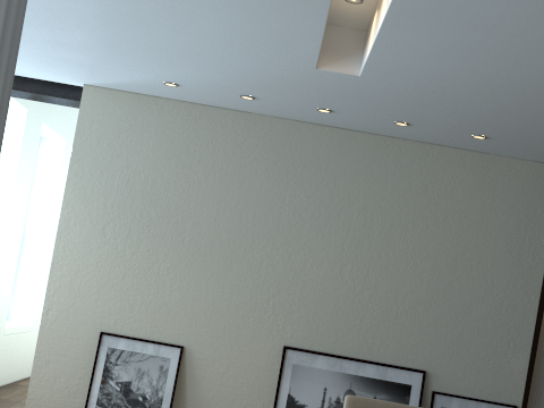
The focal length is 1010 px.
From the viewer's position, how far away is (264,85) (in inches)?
287

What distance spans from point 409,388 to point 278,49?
332 cm

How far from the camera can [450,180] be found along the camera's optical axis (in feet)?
27.5

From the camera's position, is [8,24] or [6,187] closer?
[8,24]

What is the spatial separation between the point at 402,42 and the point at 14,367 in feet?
25.2

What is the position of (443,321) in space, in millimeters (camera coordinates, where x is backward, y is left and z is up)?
(-8270, -1410, -966)

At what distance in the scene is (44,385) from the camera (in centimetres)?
819

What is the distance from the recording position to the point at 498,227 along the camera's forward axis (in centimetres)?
835

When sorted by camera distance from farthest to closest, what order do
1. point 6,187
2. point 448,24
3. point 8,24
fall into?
point 6,187
point 448,24
point 8,24

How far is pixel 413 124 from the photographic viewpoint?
775cm

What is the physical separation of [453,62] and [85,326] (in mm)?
3980

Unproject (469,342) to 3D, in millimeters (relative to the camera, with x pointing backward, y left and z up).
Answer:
(-8257, -1623, -1142)

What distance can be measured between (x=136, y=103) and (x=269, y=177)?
127 cm

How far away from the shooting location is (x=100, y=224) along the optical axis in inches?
328

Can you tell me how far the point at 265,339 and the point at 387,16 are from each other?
12.3 ft

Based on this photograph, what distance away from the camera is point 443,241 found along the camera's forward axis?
8336mm

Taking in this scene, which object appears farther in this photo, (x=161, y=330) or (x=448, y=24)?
(x=161, y=330)

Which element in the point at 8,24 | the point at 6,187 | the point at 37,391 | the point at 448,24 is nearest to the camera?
the point at 8,24

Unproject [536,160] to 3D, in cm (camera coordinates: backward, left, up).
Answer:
(-836, -217, 35)

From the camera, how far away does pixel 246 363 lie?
8221 mm

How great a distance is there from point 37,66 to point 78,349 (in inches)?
91.5

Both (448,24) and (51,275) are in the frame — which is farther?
(51,275)

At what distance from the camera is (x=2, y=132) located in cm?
134
